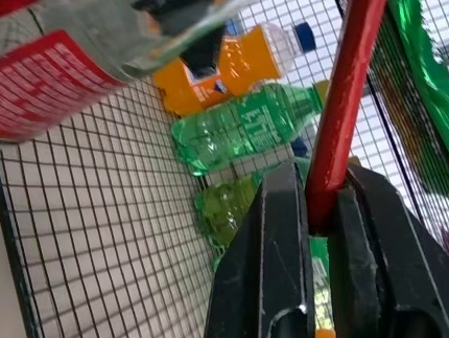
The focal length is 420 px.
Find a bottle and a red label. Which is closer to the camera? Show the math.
Bottle: pixel (256, 57), depth ≈ 40.6 cm
Red label: pixel (22, 91), depth ≈ 9.4 cm
Depths: 9.4 < 40.6
Closer to the camera: red label
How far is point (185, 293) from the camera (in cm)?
32.7
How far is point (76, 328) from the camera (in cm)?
20.4
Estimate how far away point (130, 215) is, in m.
0.29
